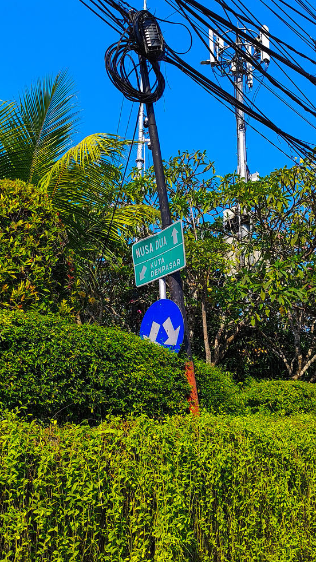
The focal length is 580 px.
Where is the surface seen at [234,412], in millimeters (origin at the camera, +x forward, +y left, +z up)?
(7748, -1018, -1756)

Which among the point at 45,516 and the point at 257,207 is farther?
the point at 257,207

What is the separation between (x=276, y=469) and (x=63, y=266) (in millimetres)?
3315

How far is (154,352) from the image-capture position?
19.8 feet

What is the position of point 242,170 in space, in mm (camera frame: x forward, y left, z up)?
(21200, -3118, 4072)

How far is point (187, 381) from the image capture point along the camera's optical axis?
6261 millimetres

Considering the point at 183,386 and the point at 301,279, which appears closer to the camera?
the point at 183,386

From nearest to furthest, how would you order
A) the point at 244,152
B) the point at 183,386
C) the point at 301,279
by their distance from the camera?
the point at 183,386 → the point at 301,279 → the point at 244,152

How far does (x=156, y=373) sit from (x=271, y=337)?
8.86 m

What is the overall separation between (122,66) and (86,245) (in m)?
2.83

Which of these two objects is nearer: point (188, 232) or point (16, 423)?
point (16, 423)

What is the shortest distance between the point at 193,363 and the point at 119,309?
746 centimetres

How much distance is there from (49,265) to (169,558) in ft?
11.7

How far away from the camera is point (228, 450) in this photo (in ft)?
14.8

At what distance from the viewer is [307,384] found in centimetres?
1106

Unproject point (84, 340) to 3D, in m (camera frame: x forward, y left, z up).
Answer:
(5.45, 0.69, -0.56)

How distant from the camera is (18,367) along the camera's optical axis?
16.3ft

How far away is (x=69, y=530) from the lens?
336cm

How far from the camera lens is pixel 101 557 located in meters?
3.46

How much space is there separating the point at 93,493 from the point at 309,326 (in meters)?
11.5

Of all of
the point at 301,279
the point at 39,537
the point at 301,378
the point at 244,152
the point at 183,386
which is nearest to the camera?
the point at 39,537

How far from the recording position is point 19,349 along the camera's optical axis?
503 centimetres

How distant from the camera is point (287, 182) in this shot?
12971 mm
